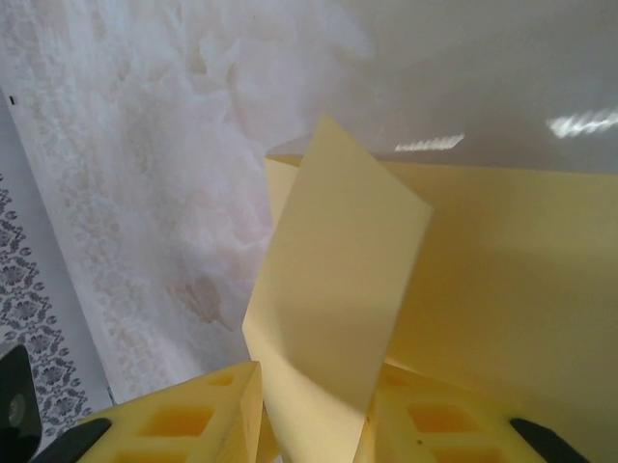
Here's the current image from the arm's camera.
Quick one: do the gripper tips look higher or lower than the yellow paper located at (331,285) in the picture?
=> Lower
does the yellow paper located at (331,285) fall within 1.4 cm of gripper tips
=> No
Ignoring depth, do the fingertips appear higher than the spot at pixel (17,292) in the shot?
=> No
